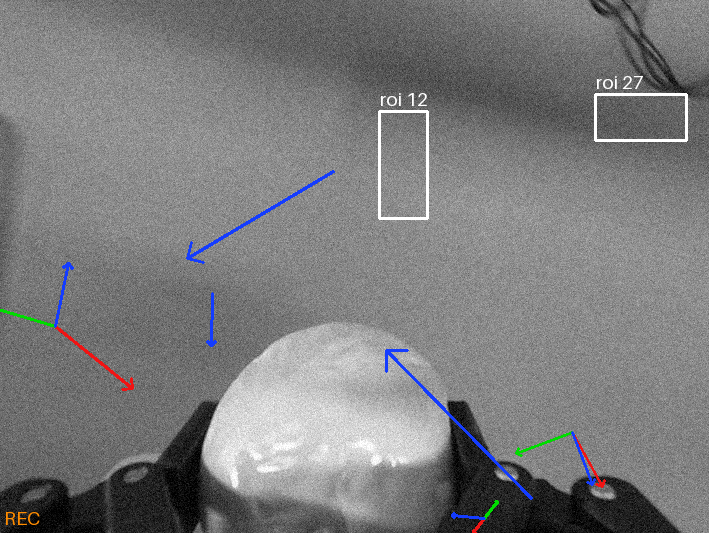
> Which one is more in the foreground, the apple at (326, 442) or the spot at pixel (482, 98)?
apple at (326, 442)
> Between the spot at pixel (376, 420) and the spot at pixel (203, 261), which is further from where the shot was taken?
spot at pixel (203, 261)
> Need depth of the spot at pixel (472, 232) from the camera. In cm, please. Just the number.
51.6
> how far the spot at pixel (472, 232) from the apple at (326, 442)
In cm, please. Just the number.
42.0
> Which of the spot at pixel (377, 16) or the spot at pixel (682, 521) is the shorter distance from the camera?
spot at pixel (377, 16)
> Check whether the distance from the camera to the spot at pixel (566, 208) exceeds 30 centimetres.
yep
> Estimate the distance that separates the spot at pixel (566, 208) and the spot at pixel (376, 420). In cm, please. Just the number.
44.9
